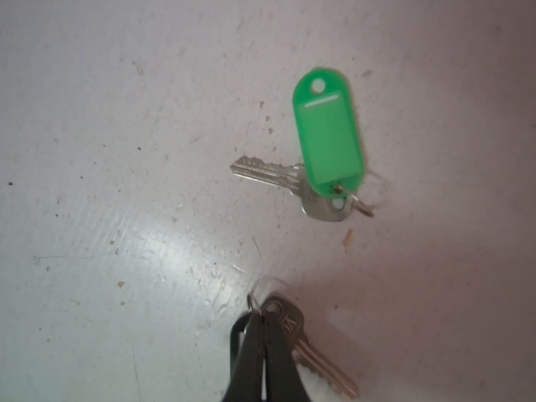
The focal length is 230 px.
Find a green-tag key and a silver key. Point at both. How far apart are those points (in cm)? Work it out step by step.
Green-tag key: at (320, 99), depth ≈ 9.6 cm
Silver key: at (288, 177), depth ≈ 10.4 cm
Difference in the image plane ≈ 3.2 cm
Depth difference = 10.4 - 9.6 = 0.8 cm
Distance = √(difference in the image plane² + depth difference²) = √(3.2² + 0.8²) = 3.3 cm
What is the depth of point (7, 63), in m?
0.130
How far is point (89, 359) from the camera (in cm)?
12.9
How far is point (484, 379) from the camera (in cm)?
9.3
